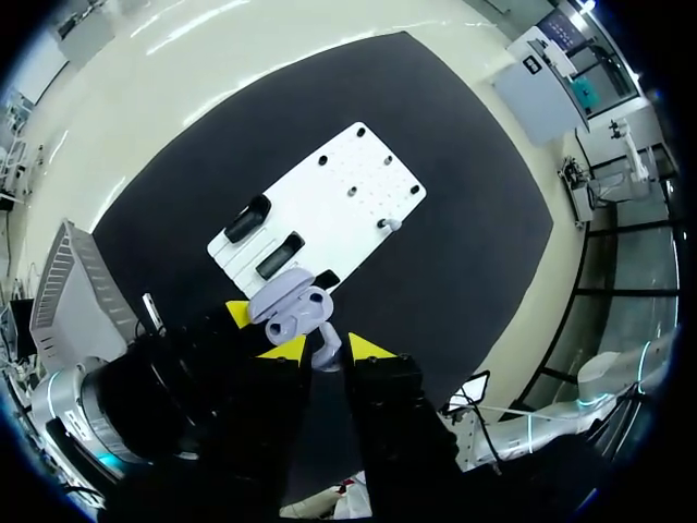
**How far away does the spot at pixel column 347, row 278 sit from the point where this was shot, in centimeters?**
30.8 centimeters

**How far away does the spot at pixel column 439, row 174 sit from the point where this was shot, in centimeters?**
35.0 centimeters

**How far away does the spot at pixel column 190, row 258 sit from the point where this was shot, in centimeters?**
27.0 centimeters

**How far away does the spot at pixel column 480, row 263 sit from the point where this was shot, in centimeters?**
35.6 centimeters

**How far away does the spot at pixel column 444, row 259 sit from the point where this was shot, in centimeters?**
34.0 centimeters

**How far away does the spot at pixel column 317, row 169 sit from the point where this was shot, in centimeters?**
30.5 centimeters

